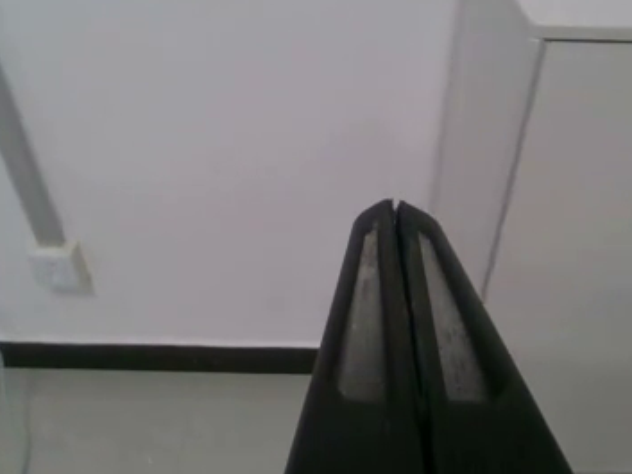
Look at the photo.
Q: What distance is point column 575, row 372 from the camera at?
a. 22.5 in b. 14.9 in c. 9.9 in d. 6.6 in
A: a
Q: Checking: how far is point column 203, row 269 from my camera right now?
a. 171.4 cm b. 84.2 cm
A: b
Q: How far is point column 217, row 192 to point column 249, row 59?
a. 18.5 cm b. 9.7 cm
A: a
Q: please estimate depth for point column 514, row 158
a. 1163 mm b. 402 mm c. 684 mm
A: b
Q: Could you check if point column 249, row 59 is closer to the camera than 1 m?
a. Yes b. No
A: a
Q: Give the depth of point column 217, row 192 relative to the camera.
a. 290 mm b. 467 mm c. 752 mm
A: c
